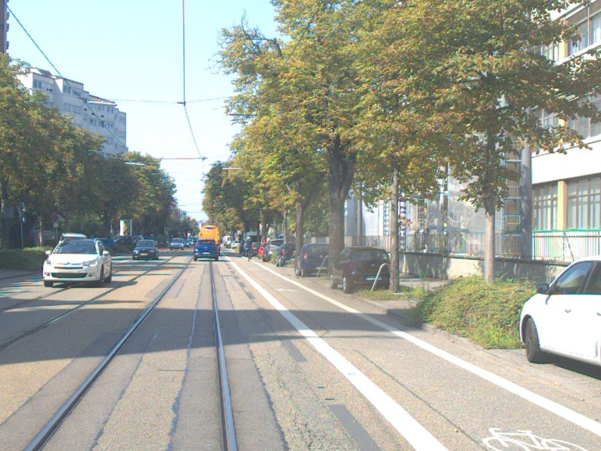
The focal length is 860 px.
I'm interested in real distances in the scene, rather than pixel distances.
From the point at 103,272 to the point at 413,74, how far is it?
14.4 m

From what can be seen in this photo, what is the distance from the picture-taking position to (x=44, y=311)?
18.0 meters

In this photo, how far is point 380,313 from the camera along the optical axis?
20.3 m

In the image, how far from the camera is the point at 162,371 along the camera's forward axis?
10.1 metres

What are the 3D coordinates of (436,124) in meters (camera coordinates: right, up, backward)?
(3.36, 2.38, -21.71)

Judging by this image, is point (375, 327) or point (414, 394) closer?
point (414, 394)

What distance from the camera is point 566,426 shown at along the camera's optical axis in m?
7.73

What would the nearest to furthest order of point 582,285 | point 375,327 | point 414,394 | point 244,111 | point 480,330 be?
1. point 414,394
2. point 582,285
3. point 480,330
4. point 375,327
5. point 244,111

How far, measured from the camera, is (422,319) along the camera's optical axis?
17.1 meters

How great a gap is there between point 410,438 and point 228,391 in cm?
269

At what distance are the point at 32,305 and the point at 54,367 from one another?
10.0 metres

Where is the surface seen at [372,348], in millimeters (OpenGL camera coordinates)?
(1053, -1740, -12865)

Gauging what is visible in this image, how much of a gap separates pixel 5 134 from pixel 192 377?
105ft

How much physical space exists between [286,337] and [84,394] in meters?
5.66

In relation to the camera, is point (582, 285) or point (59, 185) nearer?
point (582, 285)

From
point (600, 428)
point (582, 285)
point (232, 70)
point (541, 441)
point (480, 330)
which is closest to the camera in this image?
point (541, 441)

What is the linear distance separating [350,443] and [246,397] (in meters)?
2.10

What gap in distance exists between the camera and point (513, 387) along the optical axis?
389 inches

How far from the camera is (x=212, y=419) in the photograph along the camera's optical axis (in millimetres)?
7313

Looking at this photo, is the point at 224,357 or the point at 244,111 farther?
the point at 244,111

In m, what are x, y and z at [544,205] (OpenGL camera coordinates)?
(13.36, 1.03, -48.56)

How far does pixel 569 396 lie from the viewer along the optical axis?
31.2ft

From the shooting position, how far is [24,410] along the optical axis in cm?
756
